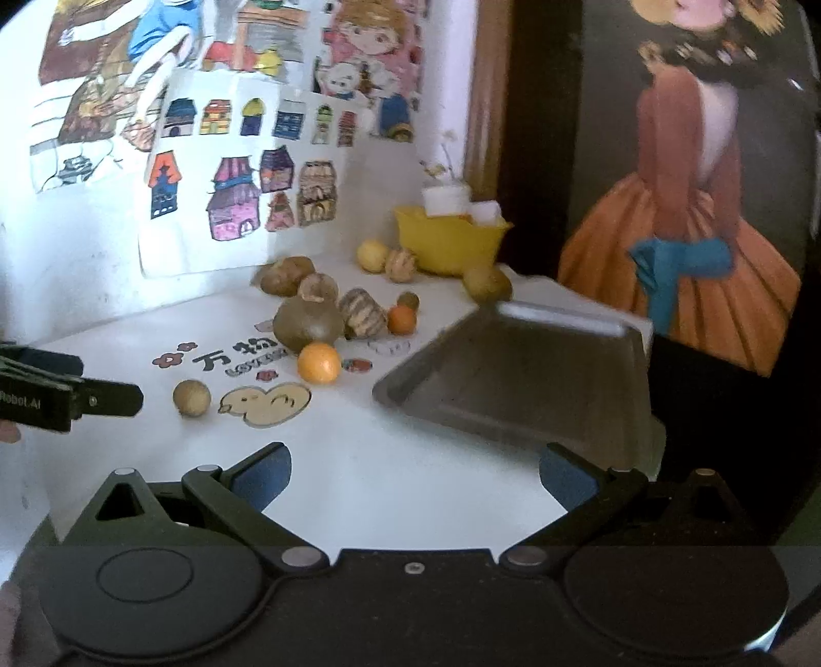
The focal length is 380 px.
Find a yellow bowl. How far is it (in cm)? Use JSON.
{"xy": [449, 244], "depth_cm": 59.4}
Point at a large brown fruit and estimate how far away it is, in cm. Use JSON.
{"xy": [303, 322], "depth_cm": 32.7}
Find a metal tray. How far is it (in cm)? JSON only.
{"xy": [517, 373], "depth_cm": 34.4}
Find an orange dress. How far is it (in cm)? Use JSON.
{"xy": [734, 318], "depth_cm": 63.5}
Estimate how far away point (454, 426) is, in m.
0.26
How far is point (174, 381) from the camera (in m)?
0.28
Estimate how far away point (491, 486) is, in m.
0.21
